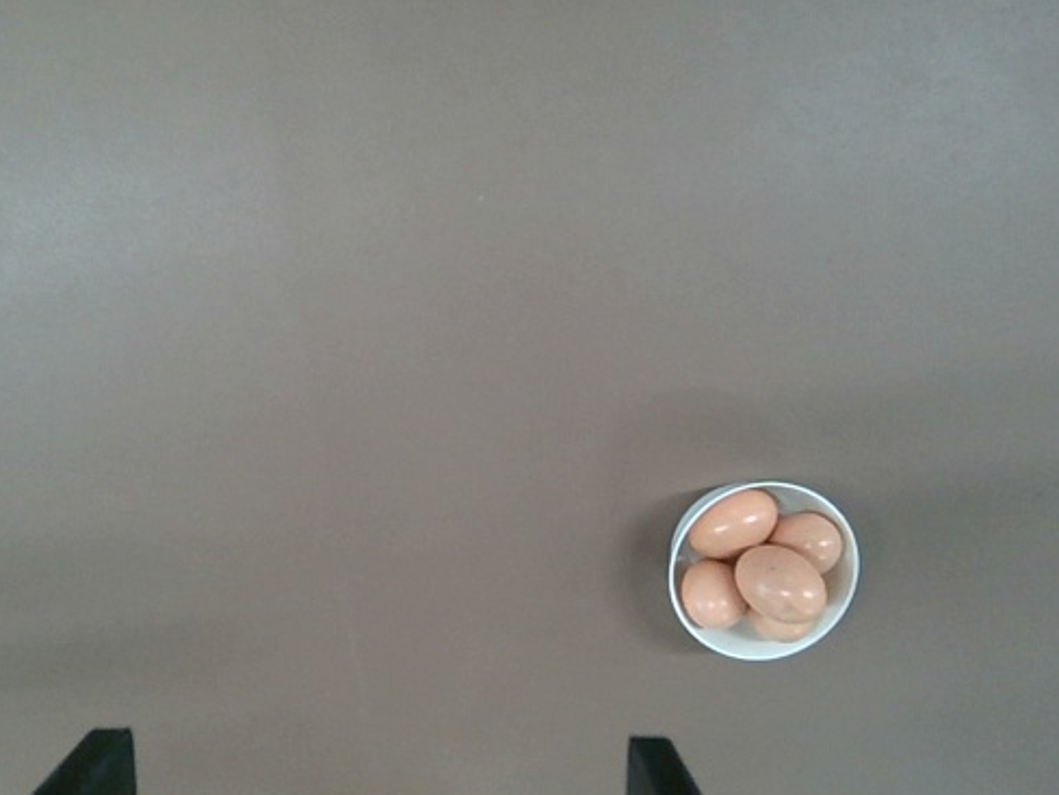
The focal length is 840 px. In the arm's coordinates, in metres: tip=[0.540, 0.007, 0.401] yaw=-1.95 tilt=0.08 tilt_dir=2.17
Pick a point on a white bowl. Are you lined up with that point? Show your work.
White bowl: pixel (737, 640)
Spot straight below the gripper: (446, 427)
Error right in the picture ≈ 0.189 m
Error up in the picture ≈ -0.135 m
Picture right, in the arm's axes = (cos(yaw), sin(yaw)) = (cos(-1.95), sin(-1.95)) = (-0.370, -0.929)
Picture up, in the arm's axes = (-sin(yaw), cos(yaw)) = (0.929, -0.370)
Move = error right * picture right + error up * picture up = 0.189 * (-0.370, -0.929) + (-0.135) * (0.929, -0.370) = (-0.195, -0.126) m
Goal = tip + move = (0.540, 0.007) + (-0.195, -0.126) = (0.345, -0.119) m
Length of the move = sqrt((-0.195)^2 + (-0.126)^2) = 0.232 m
Lined up (within 0.02 m)? 0.232 >= 0.02, so no
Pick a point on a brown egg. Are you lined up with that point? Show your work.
Brown egg: pixel (780, 585)
Spot straight below the gripper: (446, 427)
Error right in the picture ≈ 0.199 m
Error up in the picture ≈ -0.082 m
Picture right, in the arm's axes = (cos(yaw), sin(yaw)) = (cos(-1.95), sin(-1.95)) = (-0.370, -0.929)
Picture up, in the arm's axes = (-sin(yaw), cos(yaw)) = (0.929, -0.370)
Move = error right * picture right + error up * picture up = 0.199 * (-0.370, -0.929) + (-0.082) * (0.929, -0.370) = (-0.150, -0.155) m
Goal = tip + move = (0.540, 0.007) + (-0.150, -0.155) = (0.390, -0.148) m
Length of the move = sqrt((-0.150)^2 + (-0.155)^2) = 0.216 m
Lined up (within 0.02 m)? 0.216 >= 0.02, so no
